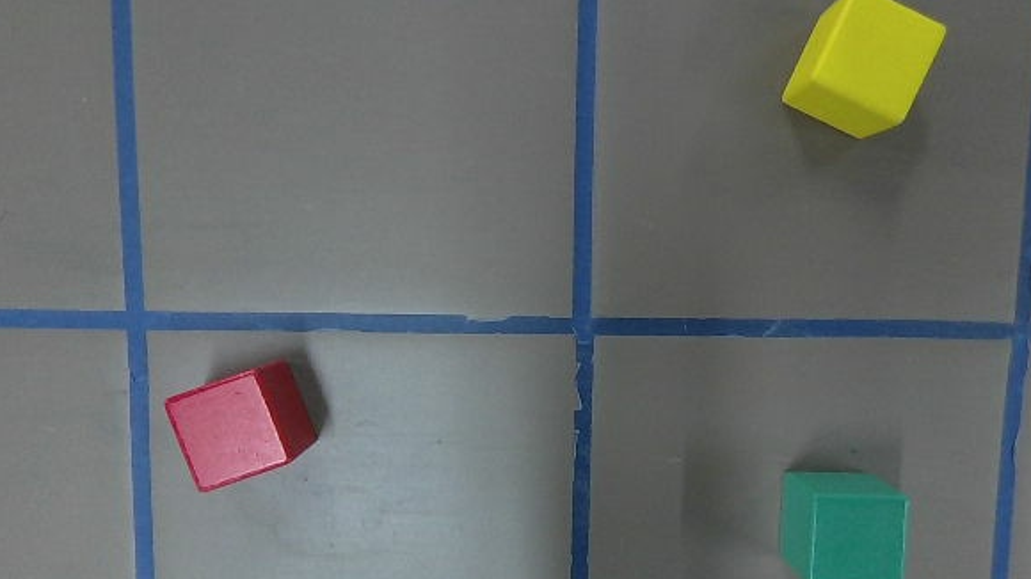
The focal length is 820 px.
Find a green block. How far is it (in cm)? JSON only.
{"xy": [841, 519], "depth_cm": 41.3}
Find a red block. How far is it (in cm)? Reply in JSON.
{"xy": [244, 425], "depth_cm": 40.1}
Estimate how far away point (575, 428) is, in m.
0.455
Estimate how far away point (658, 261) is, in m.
0.446
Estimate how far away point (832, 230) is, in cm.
44.6
